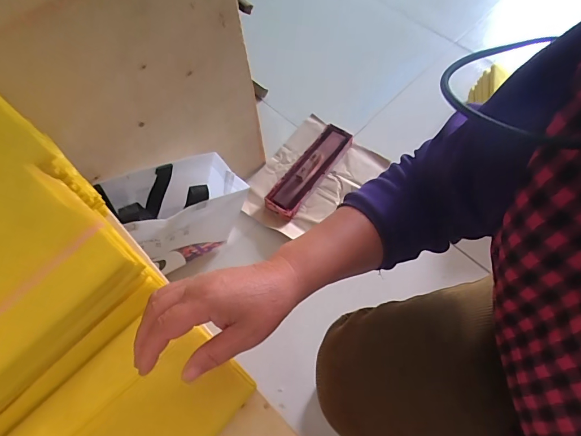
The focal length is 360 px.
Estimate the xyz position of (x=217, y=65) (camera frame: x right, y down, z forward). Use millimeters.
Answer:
(-133, -278, 663)

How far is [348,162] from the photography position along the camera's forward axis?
1.012 metres

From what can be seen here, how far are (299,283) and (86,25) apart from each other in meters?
0.443

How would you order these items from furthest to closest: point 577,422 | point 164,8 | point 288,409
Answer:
point 288,409, point 164,8, point 577,422

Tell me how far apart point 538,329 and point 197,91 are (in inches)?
24.68

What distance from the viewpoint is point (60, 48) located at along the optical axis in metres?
0.471

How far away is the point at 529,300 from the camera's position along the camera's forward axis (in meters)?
0.248

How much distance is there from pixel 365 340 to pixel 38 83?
510 millimetres

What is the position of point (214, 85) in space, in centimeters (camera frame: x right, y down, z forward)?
(-14.2, -24.9, 68.7)

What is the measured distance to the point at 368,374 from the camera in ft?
1.070

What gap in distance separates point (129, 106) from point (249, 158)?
379 mm

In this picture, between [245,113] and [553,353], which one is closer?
[553,353]

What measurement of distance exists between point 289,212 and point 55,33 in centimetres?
57.8

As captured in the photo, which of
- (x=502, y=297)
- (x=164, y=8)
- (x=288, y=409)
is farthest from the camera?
(x=288, y=409)

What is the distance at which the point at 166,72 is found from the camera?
0.601 metres

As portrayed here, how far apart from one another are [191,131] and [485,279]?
0.553 meters

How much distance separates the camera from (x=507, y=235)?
246 mm

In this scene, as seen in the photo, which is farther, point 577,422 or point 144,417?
point 144,417

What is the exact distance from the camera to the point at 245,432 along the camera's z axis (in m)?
0.360

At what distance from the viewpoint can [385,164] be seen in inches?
41.02

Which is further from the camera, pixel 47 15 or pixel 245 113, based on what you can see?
pixel 245 113

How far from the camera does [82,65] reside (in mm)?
503

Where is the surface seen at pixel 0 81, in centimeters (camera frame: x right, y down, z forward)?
(-35.0, -16.5, 44.6)
